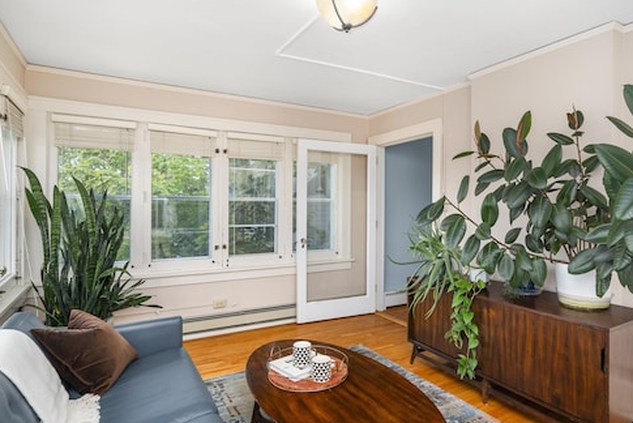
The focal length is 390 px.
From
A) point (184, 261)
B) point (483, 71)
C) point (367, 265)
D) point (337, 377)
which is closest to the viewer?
point (337, 377)

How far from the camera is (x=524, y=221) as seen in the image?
2.90 metres

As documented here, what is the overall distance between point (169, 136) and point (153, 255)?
1165mm

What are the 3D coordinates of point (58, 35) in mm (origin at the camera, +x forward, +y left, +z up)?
(2897, 1777, 1216)

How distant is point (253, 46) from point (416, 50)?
3.97 feet

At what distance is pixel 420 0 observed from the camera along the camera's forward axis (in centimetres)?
221

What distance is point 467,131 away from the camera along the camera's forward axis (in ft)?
11.5

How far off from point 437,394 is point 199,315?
2464 millimetres

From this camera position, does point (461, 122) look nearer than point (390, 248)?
Yes

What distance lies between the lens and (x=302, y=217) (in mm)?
4446

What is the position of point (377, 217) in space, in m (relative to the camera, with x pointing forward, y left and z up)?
(4.84, -0.78, -0.08)

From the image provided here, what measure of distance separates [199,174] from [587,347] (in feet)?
11.8

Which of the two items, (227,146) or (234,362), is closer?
(234,362)

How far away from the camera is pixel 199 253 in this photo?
4165mm

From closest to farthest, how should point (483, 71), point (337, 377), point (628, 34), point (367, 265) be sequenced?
point (337, 377) → point (628, 34) → point (483, 71) → point (367, 265)

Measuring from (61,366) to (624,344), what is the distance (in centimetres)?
290

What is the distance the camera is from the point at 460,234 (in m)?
2.66

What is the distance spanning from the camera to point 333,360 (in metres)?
2.05

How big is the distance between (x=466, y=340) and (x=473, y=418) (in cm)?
53

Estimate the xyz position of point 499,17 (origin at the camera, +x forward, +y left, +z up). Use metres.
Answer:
(2.36, -1.14, 1.20)

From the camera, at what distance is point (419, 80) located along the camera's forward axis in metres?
3.55

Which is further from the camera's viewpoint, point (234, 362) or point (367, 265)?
point (367, 265)

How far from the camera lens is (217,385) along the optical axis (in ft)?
9.70
